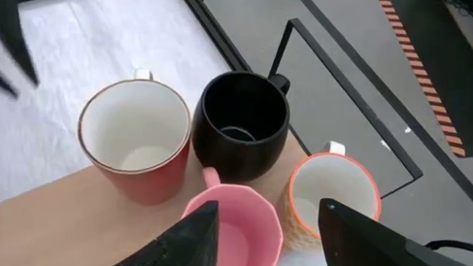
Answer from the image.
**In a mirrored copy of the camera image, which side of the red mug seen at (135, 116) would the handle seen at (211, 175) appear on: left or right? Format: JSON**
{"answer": "left"}

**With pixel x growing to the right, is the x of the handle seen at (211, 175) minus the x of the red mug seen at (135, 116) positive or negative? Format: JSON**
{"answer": "positive"}

